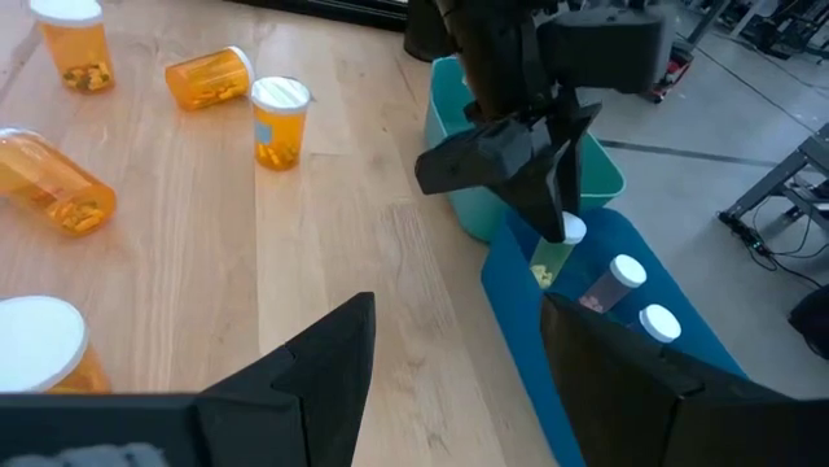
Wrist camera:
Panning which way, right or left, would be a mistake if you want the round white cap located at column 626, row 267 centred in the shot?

left

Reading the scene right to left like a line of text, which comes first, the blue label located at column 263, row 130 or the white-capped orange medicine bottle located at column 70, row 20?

the blue label

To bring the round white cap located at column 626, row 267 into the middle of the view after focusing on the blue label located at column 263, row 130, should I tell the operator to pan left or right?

right

